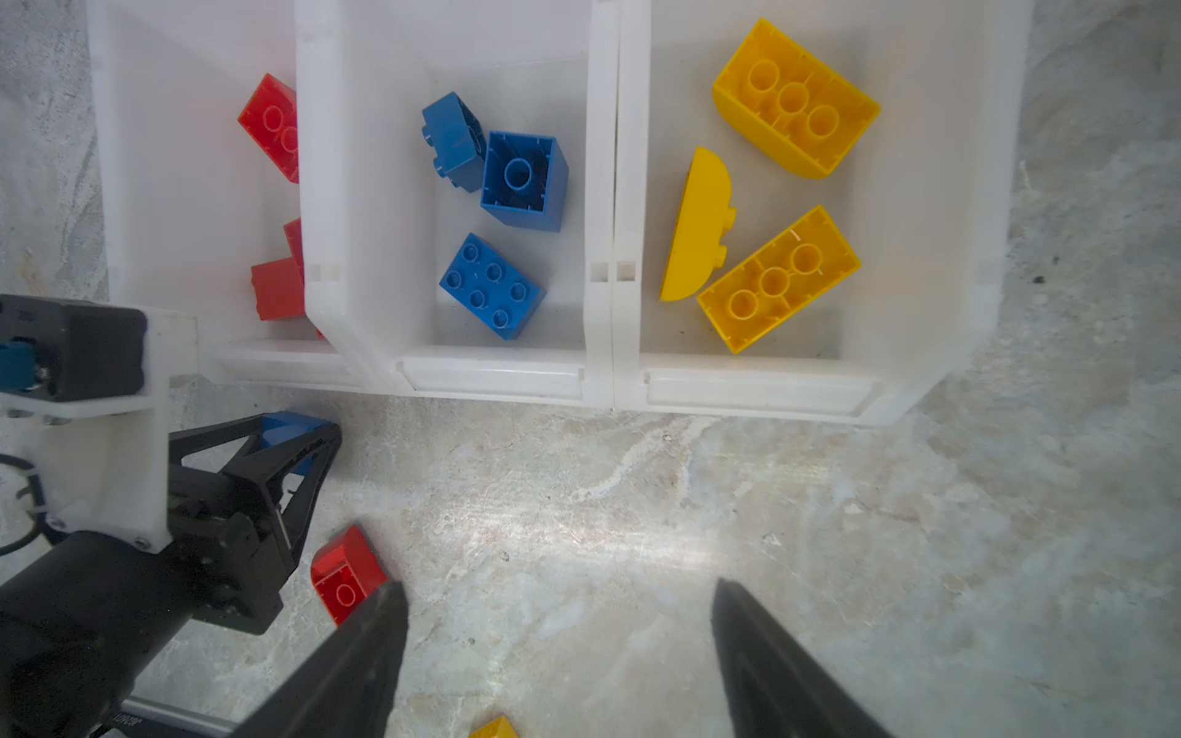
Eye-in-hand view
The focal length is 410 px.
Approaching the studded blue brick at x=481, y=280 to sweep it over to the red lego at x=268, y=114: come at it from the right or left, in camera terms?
Right.
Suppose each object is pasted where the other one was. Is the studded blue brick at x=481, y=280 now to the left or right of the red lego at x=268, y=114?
Left.
